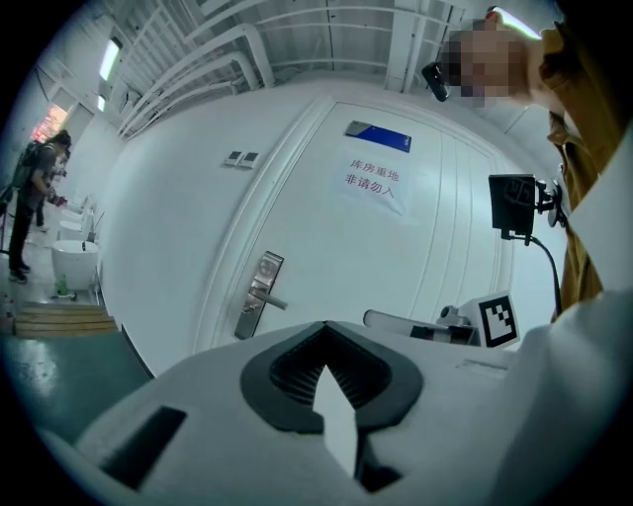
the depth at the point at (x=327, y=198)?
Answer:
49.7 cm or so.
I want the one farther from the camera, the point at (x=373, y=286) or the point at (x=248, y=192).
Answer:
the point at (x=248, y=192)
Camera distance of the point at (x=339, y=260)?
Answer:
Looks like 45.4 cm.
